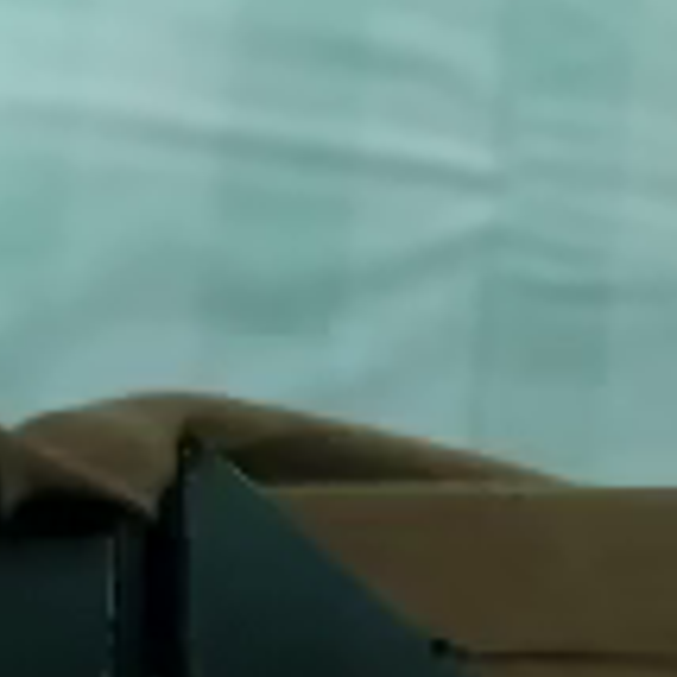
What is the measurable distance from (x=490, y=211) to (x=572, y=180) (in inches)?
1.05

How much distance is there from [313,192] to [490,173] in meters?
0.051

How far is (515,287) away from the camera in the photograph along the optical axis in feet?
1.397

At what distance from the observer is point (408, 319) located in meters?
0.416

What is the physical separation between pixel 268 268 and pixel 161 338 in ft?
0.115

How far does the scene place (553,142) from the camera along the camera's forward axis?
1.426ft

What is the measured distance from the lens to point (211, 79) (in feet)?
1.348

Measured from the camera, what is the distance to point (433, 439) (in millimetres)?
413

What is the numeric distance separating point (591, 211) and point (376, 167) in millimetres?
63

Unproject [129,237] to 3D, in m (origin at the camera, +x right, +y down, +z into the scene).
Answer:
(-0.055, -0.027, 0.398)

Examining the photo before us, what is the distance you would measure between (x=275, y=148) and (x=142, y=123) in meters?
0.037

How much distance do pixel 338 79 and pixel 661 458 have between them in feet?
0.449

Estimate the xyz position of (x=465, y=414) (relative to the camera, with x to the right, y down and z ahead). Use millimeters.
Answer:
(34, 20, 417)

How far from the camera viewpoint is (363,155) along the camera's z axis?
1.376 feet

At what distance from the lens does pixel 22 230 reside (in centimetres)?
39.1

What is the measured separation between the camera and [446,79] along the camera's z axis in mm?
428

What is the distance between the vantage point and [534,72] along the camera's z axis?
1.429ft

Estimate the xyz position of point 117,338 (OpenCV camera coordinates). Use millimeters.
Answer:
(-58, 0, 394)
